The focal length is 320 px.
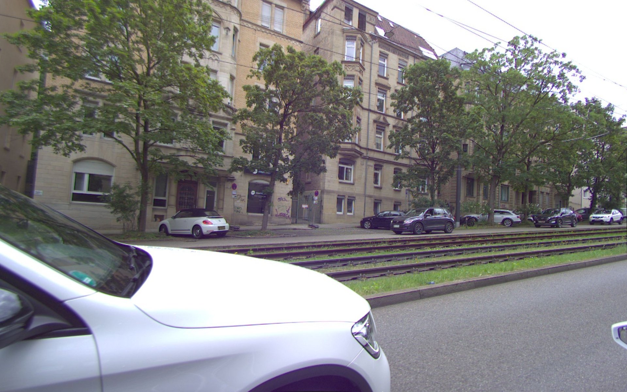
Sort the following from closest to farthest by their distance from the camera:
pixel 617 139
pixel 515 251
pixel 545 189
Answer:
pixel 515 251, pixel 617 139, pixel 545 189

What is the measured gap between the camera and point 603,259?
854 cm

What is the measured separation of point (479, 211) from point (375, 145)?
38.1 feet

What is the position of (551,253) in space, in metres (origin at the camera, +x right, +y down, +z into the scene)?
(6.87, 1.53, 9.36)

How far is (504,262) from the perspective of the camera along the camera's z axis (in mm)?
7240

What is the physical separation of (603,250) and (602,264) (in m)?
2.28

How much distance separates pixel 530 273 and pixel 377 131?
25.2 m

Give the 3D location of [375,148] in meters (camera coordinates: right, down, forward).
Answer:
(5.47, -4.45, 29.60)

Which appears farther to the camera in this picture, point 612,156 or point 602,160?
point 602,160

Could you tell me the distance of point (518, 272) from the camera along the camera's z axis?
21.5 ft

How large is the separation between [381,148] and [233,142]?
46.5 feet

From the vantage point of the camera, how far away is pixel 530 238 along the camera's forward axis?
14.0 metres

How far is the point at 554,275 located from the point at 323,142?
1262cm

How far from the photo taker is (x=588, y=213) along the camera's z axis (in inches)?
1358

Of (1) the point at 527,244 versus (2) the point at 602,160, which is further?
(2) the point at 602,160

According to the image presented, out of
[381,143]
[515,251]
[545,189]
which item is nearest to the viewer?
[515,251]

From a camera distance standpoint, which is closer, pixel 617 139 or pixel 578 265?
pixel 578 265

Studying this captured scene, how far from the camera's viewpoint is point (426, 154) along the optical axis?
27076 millimetres

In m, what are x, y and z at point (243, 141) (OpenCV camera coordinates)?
(-4.47, -3.36, 19.80)

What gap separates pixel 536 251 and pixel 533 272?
3799 millimetres

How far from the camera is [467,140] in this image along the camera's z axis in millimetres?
35649

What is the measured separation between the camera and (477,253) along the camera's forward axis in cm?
990

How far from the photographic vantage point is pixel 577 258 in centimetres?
797
